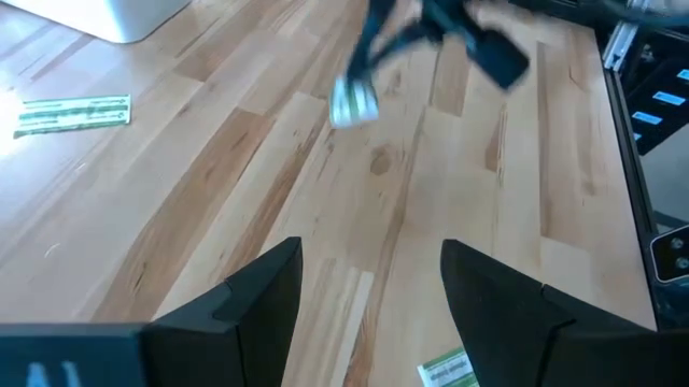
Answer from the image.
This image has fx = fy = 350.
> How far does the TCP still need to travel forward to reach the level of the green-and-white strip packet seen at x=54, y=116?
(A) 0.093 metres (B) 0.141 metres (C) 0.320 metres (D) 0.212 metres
D
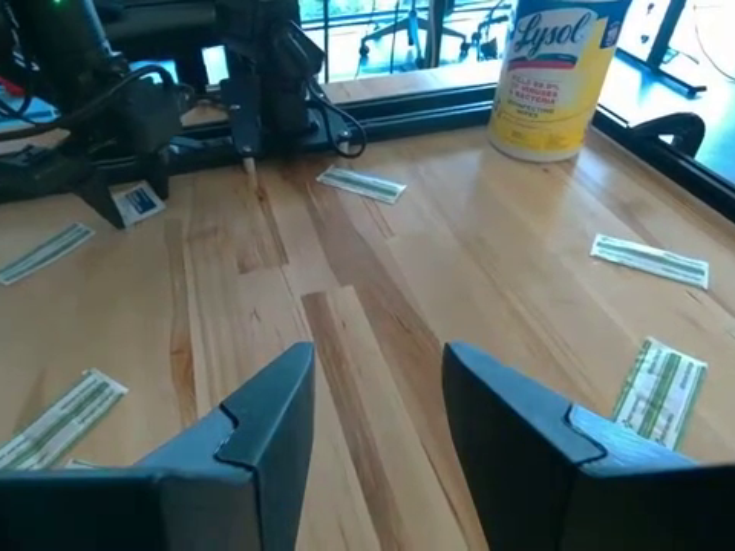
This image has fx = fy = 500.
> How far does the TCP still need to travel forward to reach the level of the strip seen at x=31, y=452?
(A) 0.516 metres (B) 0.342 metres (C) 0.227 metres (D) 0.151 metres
D
